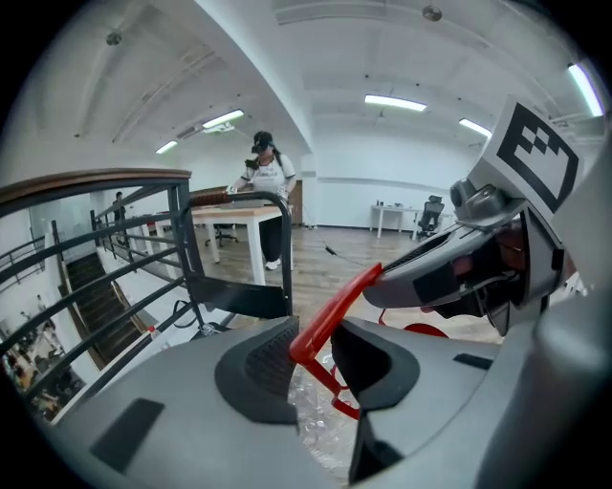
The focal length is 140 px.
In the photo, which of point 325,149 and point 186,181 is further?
point 325,149

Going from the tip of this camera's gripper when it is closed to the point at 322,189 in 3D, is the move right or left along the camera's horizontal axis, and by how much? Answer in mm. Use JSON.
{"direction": "right", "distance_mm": 329}

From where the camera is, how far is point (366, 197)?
12.858 feet

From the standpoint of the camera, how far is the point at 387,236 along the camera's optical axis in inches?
137.68

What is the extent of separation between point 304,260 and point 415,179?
3.96 metres

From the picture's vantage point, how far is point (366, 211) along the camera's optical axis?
4050 mm

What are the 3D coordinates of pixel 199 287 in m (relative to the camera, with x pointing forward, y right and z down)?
(0.512, -0.470, 0.178)

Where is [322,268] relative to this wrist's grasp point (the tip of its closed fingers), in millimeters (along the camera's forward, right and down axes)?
(1676, 136, 235)

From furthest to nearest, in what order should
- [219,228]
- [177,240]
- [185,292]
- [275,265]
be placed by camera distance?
[219,228]
[275,265]
[185,292]
[177,240]

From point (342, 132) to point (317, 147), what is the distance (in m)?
0.82

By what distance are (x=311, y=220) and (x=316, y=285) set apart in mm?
3049

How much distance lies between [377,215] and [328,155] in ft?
7.29

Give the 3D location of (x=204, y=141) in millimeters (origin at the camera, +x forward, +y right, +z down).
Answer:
(4044, -4020, -3920)

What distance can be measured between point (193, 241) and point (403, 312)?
1602 millimetres

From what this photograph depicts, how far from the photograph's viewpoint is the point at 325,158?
12.151ft

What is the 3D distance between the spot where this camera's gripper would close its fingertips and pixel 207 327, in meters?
0.82

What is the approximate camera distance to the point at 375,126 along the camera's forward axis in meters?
3.13

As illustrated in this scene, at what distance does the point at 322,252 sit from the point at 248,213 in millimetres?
1654

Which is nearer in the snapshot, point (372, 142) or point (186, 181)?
point (186, 181)

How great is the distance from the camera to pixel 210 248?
247.5 cm

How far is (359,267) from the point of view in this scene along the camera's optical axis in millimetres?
1799

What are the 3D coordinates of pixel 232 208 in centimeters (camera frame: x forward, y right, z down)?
(119.6, -70.3, -33.4)

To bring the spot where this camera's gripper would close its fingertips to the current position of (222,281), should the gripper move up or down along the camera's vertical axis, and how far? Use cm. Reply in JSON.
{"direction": "down", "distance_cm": 7.8}

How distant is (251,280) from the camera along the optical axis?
1.49m

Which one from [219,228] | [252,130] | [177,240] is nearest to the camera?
[177,240]

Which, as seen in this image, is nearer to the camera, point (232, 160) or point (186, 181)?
point (186, 181)

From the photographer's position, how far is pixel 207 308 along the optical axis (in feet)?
2.76
